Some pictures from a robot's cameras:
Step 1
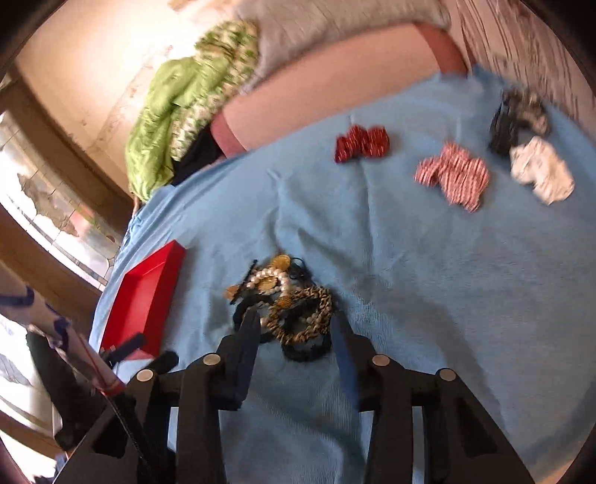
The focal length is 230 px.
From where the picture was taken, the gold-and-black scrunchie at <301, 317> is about 21 cm away.
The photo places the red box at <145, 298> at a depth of 42 cm.
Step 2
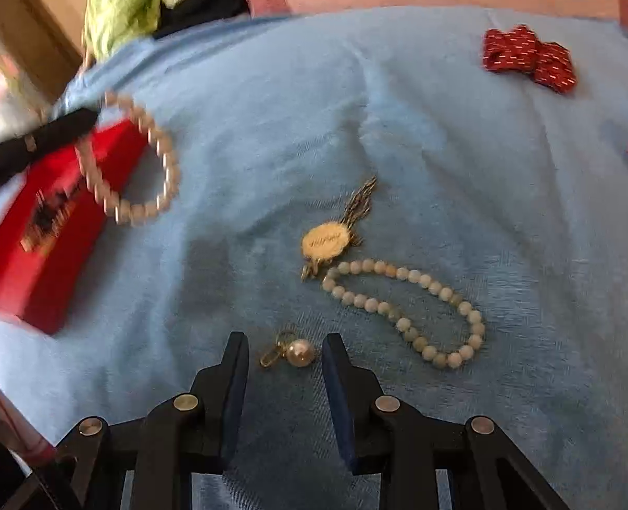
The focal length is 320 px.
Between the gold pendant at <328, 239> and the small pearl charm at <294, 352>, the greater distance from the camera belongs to the gold pendant.
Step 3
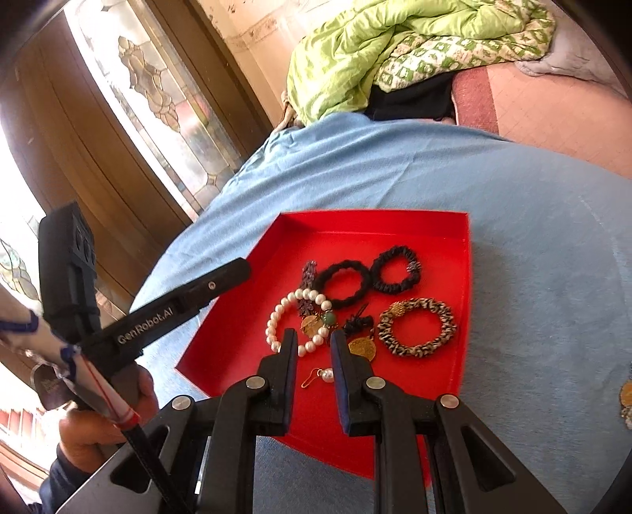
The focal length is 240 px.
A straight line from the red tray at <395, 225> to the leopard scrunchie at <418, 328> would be 12 cm long.
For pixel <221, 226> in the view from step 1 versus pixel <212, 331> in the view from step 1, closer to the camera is pixel <212, 331> in the view from step 1.
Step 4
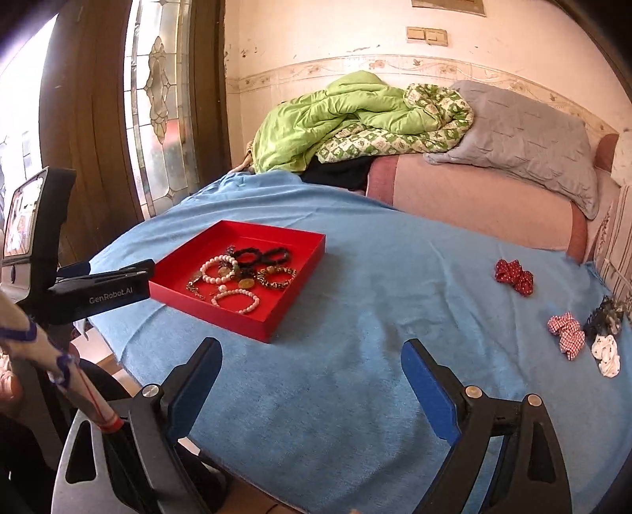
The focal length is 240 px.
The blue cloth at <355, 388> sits 22 cm from the camera.
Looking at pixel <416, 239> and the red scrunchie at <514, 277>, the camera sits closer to the red scrunchie at <514, 277>.
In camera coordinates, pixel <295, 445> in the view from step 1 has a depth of 13 cm.
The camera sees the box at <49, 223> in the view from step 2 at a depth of 26 cm.
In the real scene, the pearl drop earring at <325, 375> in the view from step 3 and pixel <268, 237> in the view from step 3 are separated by 19 cm, point to point.
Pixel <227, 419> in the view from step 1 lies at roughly 18 cm from the camera.
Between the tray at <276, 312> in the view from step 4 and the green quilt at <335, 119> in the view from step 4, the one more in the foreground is the tray.
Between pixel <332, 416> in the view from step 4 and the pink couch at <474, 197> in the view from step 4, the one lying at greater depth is the pink couch at <474, 197> in the view from step 4.
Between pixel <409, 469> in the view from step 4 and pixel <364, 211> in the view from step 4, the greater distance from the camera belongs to pixel <364, 211> in the view from step 4.
